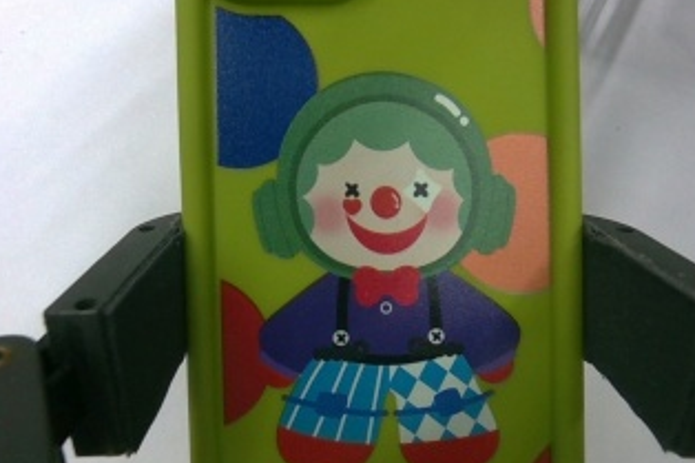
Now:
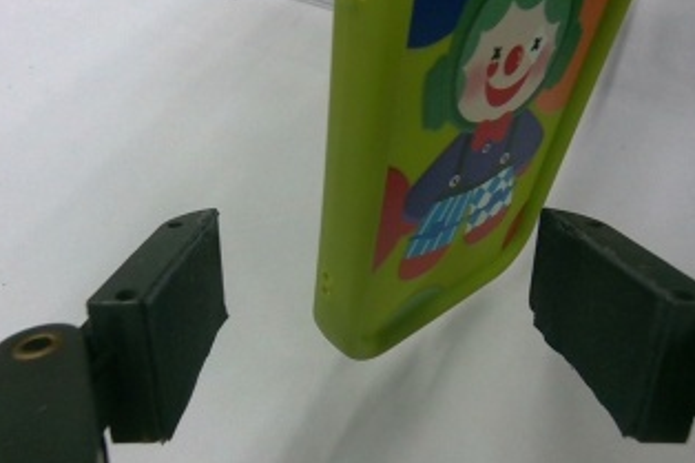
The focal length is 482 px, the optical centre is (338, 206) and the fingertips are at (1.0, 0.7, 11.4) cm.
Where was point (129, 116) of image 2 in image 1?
[115, 85]
